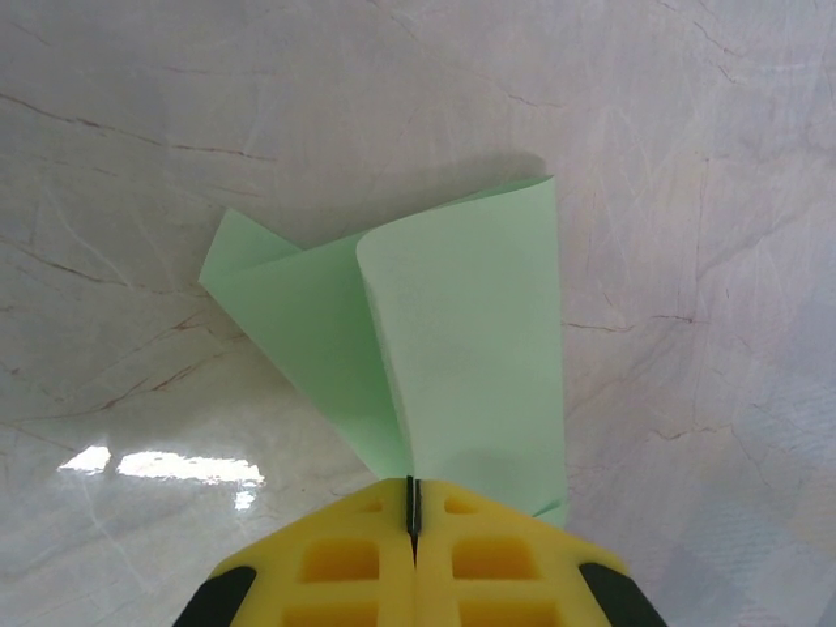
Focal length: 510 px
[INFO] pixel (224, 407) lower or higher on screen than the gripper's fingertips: Higher
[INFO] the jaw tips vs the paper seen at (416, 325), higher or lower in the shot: Lower
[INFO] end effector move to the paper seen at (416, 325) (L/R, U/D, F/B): Right 0.1 centimeters; up 1.8 centimeters; forward 3.7 centimeters
